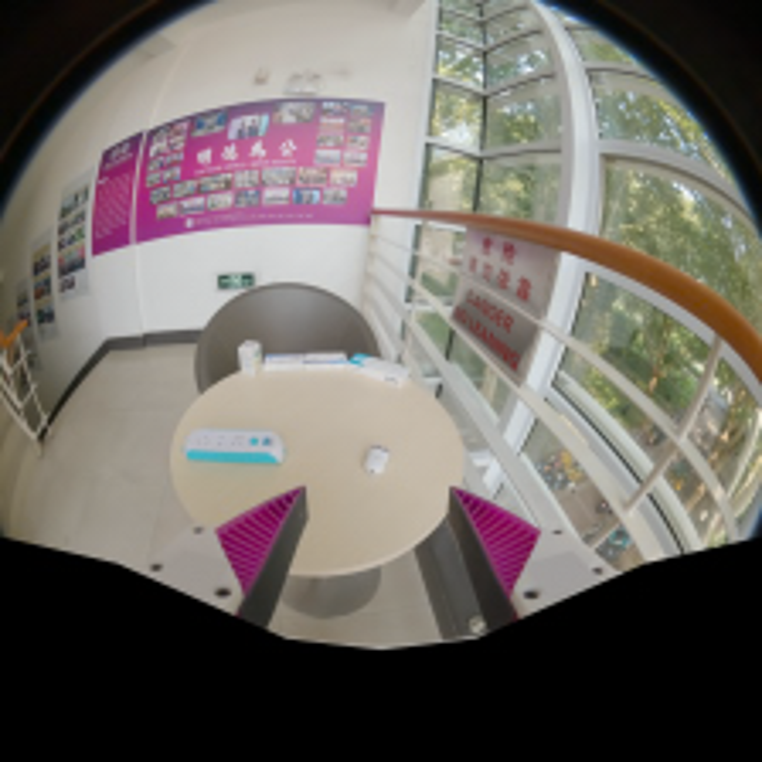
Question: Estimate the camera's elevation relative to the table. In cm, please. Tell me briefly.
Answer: The camera is at 39.7 cm.

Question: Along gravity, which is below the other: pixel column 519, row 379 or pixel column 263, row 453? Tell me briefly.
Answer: It's pixel column 263, row 453.

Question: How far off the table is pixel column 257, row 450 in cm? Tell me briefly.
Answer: Its height is 3.1 cm.

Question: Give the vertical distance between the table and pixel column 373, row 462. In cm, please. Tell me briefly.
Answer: Its height is 1.7 cm.

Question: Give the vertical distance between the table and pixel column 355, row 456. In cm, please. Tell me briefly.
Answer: It's 0.0 cm up.

